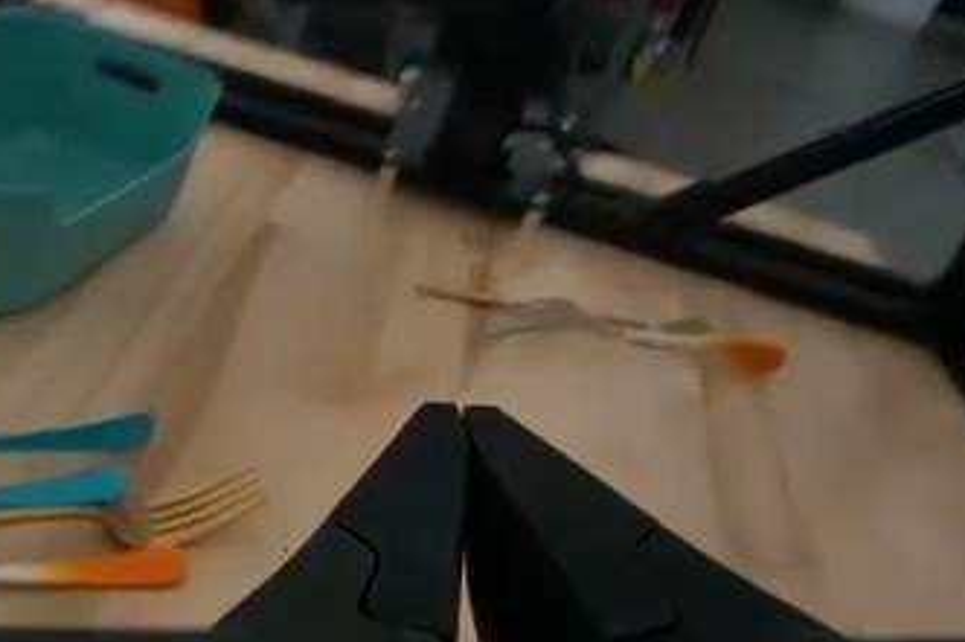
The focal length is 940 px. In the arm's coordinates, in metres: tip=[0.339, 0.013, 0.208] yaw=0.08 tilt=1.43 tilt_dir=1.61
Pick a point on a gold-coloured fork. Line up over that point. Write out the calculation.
Gold-coloured fork: pixel (184, 518)
Spot straight below the gripper: below the picture
Gap right in the picture: about -0.040 m
Gap up in the picture: about 0.199 m
Picture right, in the arm's axes = (cos(yaw), sin(yaw)) = (cos(0.08), sin(0.08)) = (0.997, 0.080)
Picture up, in the arm's axes = (-sin(yaw), cos(yaw)) = (-0.080, 0.997)
Move = gap right * picture right + gap up * picture up = -0.040 * (0.997, 0.080) + 0.199 * (-0.080, 0.997) = (-0.056, 0.195) m
New position = tip + move = (0.339, 0.013) + (-0.056, 0.195) = (0.283, 0.208) m
Distance to move = sqrt((-0.056)^2 + 0.195^2) = 0.203 m
Lined up before the move (within 0.02 m)? 0.203 >= 0.02, so no
